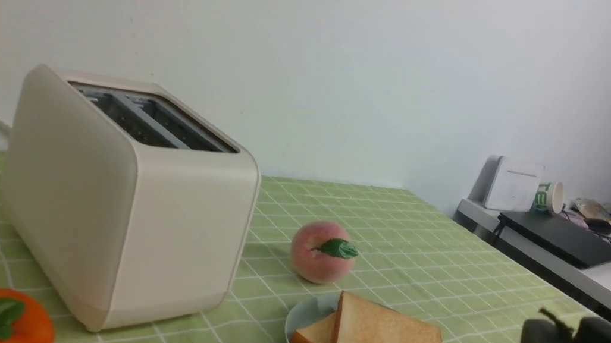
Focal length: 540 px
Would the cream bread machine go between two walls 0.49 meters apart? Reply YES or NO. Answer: YES.
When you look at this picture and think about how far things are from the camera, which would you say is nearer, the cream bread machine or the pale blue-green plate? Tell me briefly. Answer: That would be the cream bread machine.
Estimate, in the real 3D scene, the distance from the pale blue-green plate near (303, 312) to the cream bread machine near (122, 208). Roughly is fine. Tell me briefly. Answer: Around 0.23 meters, point to point.
